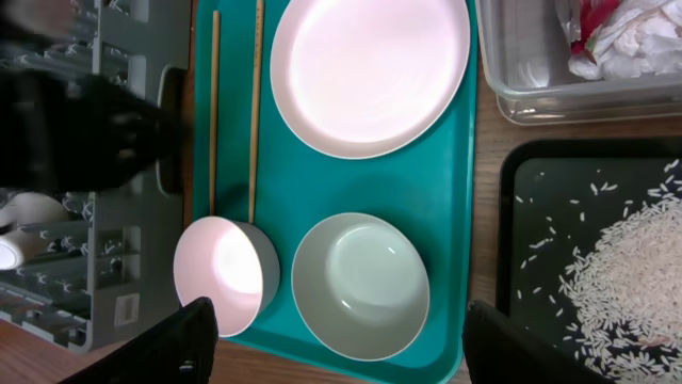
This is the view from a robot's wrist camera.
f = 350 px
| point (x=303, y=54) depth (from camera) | 343 mm |
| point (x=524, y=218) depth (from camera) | 268 mm |
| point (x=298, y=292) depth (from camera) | 311 mm |
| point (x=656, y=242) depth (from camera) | 232 mm |
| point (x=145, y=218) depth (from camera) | 393 mm |
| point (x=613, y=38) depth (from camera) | 206 mm |
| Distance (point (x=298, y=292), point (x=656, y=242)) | 269 mm |
